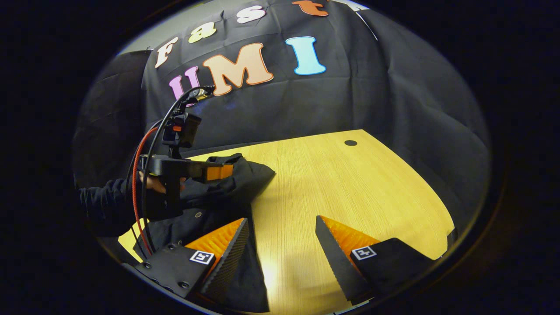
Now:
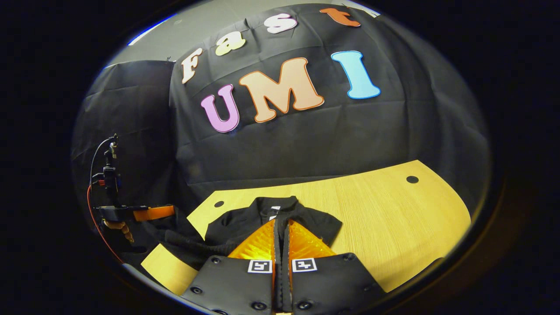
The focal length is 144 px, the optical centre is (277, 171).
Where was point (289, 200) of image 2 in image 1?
[234, 155]
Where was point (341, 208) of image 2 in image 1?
[278, 162]
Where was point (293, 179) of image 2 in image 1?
[244, 144]
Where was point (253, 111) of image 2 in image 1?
[212, 87]
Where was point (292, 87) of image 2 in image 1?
[247, 66]
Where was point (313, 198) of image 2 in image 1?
[256, 156]
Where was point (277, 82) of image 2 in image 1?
[234, 63]
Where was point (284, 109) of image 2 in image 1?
[238, 84]
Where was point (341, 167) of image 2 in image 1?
[287, 133]
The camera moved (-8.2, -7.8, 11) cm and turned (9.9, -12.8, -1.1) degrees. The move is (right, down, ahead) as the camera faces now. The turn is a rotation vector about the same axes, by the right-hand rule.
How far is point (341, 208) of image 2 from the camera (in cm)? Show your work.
In image 1: (278, 162)
Lens distortion: too large to triangulate
Estimated depth ~ 39.5 cm
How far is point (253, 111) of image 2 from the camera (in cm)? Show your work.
In image 1: (212, 87)
Lens distortion: too large to triangulate
Estimated depth ~ 68.9 cm
